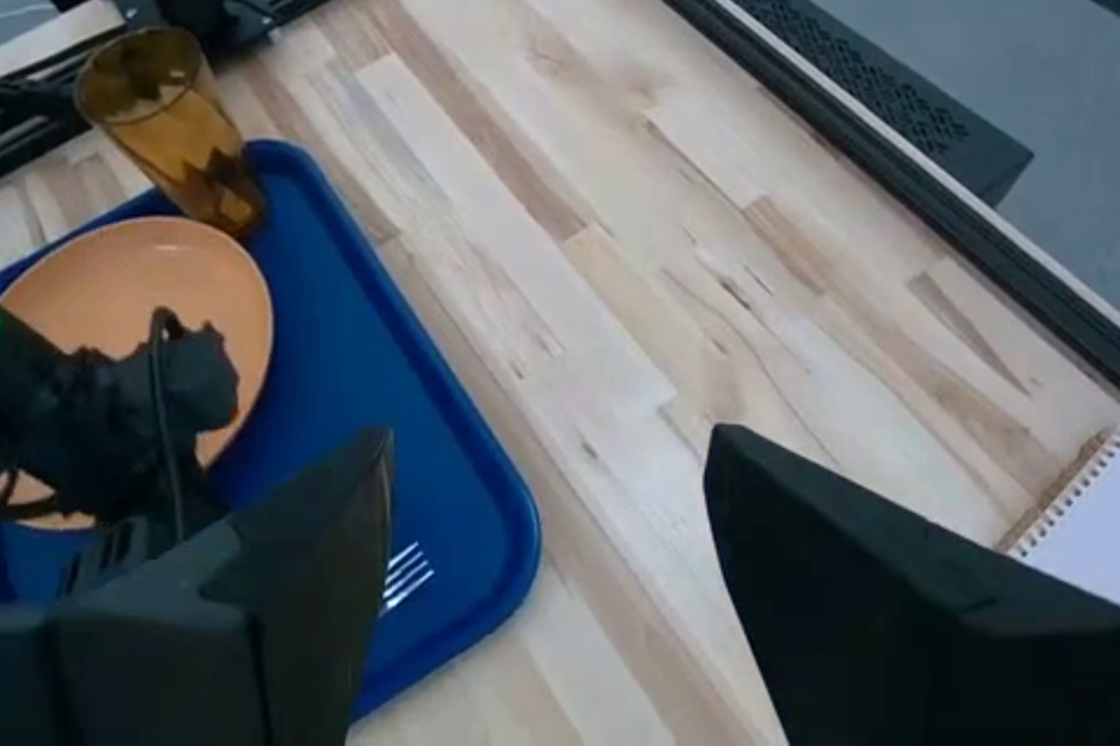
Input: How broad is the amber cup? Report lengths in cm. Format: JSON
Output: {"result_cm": 7.6}
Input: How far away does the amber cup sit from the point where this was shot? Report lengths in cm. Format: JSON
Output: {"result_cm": 52.0}
